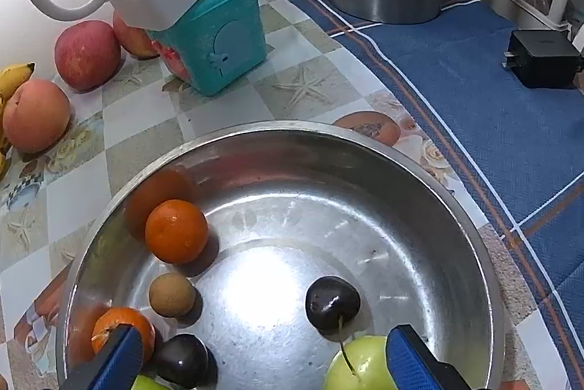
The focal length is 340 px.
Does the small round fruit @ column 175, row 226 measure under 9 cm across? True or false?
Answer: True
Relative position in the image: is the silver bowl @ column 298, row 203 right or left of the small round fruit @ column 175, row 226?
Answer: Right
